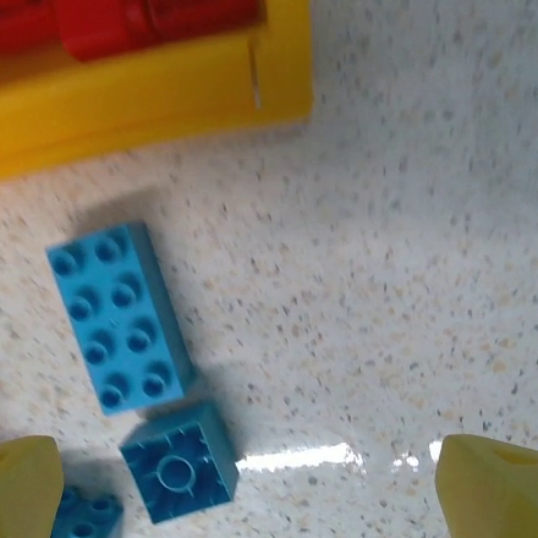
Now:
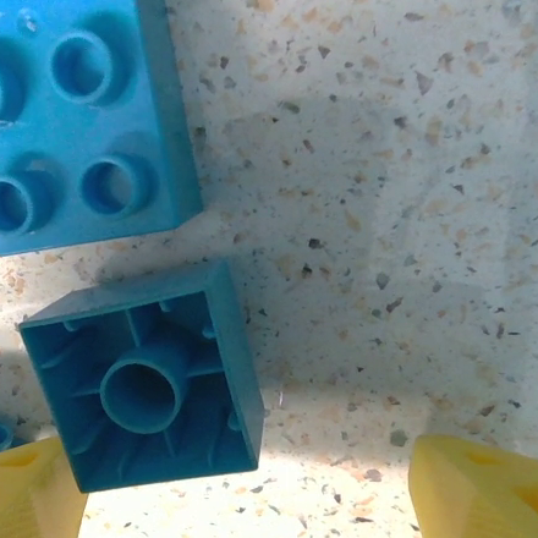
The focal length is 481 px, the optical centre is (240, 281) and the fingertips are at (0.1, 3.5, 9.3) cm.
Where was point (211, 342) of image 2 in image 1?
[204, 444]
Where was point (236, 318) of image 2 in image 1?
[218, 430]
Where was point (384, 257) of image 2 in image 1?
[285, 389]
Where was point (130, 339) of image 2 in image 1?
[169, 447]
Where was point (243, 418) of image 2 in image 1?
[223, 477]
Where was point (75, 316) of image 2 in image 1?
[142, 439]
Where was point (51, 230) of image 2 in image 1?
[129, 403]
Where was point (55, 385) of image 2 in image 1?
[136, 473]
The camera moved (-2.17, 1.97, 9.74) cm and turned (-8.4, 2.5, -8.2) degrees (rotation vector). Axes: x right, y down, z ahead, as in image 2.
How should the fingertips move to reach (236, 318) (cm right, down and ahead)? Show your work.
In image 1: (218, 430)
Lens distortion: small
With the camera's turn undone = (218, 430) rotated by (8.4, -2.5, 8.2) degrees = (183, 350)
Shift in x = 183 - 236 = -53 px
Pixels from centre = 183 - 240 = -57 px
Depth = (focal length * move right - pixels from centre * move ahead) / shift = (481 * (-2.17) - (-57) * 9.74) / (-53) = (-1043.77 - (-555.18)) / (-53) = -488.59 / (-53) = 9.2 cm
Right of the camera = (x - centre x) * depth / focal length = (236 - 240) * 9.2 / 481 = -0.1 cm
Down from the camera = (y - centre y) * depth / focal length = (318 - 281) * 9.2 / 481 = 0.7 cm
From the fingertips = (right, down, depth) - fingertips = (-0.1, 0.7, 9.2) - (0.1, 3.5, 9.3) = (-0.2, -2.8, -0.1) cm
Between the fingers? no
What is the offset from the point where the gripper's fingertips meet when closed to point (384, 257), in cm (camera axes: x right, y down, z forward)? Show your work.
In image 1: (285, 389)
Lens distortion: small
With the camera's turn undone = (285, 389) rotated by (8.4, -2.5, 8.2) degrees = (253, 320)
Shift in x = 253 - 384 = -131 px
Pixels from centre = 253 - 240 = 13 px
Depth = (focal length * move right - pixels from centre * move ahead) / shift = (481 * (-2.17) - 13 * 9.74) / (-131) = (-1043.77 - 126.62) / (-131) = -1170.39 / (-131) = 8.9 cm
Right of the camera = (x - centre x) * depth / focal length = (384 - 240) * 8.9 / 481 = 2.7 cm
Down from the camera = (y - centre y) * depth / focal length = (257 - 281) * 8.9 / 481 = -0.4 cm
From the fingertips = (right, down, depth) - fingertips = (2.7, -0.4, 8.9) - (0.1, 3.5, 9.3) = (2.6, -3.9, -0.4) cm
Between the fingers? no
